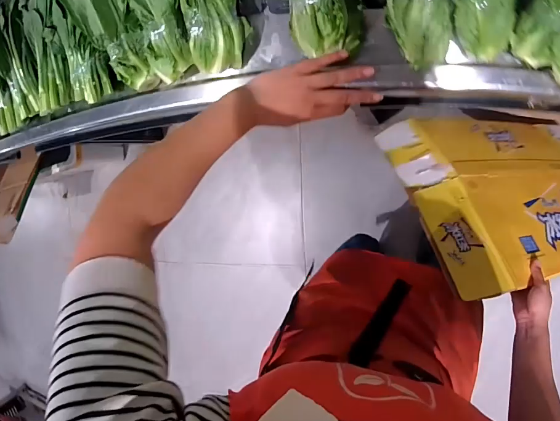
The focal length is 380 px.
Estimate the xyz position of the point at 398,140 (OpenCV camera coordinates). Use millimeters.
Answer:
(238, -147, 743)

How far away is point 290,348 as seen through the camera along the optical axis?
0.58 meters

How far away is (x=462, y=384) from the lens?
1.738 feet

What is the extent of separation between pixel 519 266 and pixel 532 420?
0.846ft

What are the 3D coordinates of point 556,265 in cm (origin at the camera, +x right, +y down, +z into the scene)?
(46.7, 9.0, 51.5)

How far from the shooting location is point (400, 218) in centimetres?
120.4

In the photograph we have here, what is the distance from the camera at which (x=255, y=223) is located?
1.37 metres

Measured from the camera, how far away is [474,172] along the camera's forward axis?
0.65m

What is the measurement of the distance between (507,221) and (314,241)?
80.8 centimetres

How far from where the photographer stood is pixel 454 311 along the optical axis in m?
0.64

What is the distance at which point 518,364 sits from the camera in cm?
43.1

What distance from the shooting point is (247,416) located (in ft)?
0.73

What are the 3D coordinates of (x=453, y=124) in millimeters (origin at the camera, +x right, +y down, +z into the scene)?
(388, -204, 785)

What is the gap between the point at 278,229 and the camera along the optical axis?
134.7cm

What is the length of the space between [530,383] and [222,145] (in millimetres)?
497
